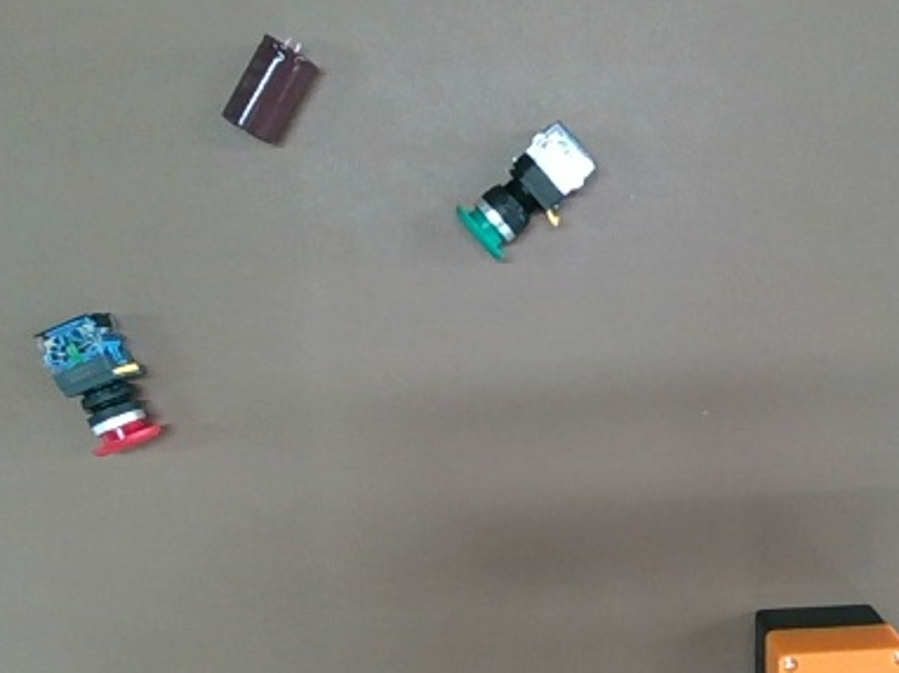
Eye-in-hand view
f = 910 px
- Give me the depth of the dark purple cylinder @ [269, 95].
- I'd estimate 0.493 m.
